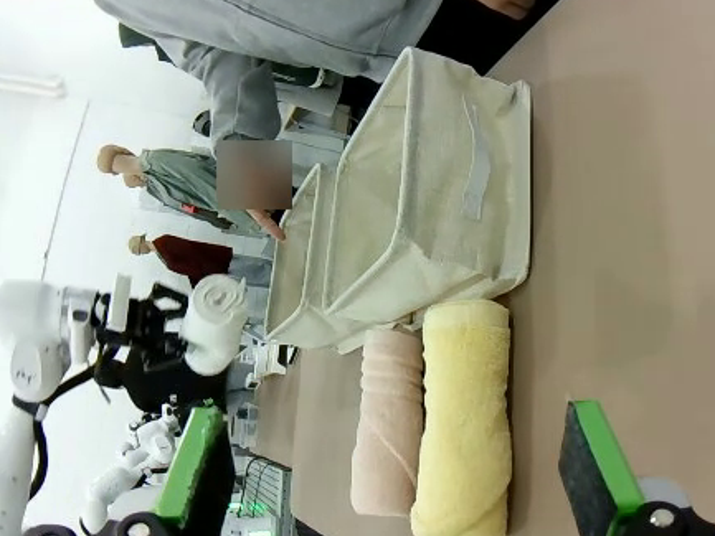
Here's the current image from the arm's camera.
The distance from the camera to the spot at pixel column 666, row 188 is 371 mm.
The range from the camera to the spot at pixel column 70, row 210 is 4896 mm.
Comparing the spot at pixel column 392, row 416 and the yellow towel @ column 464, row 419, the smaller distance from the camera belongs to the yellow towel @ column 464, row 419.
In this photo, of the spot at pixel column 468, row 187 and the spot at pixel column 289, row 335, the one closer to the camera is the spot at pixel column 468, row 187.
